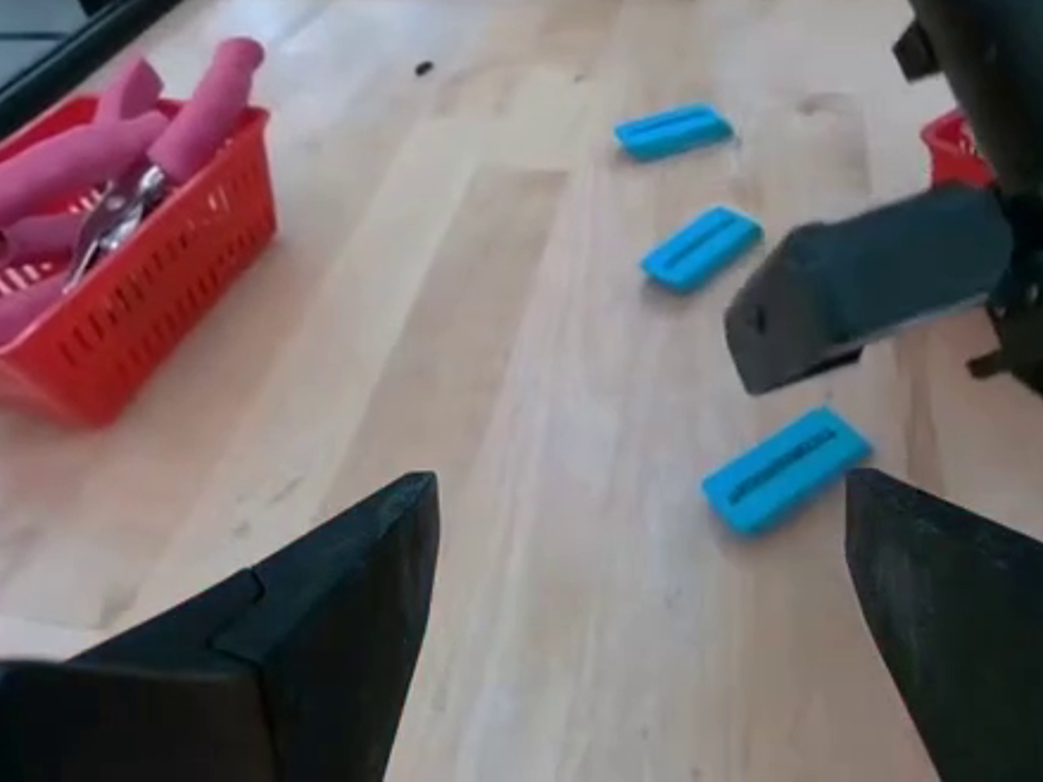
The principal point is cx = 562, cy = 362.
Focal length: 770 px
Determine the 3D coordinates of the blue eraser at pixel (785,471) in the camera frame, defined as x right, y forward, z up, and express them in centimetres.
(6.7, 23.2, -3.3)
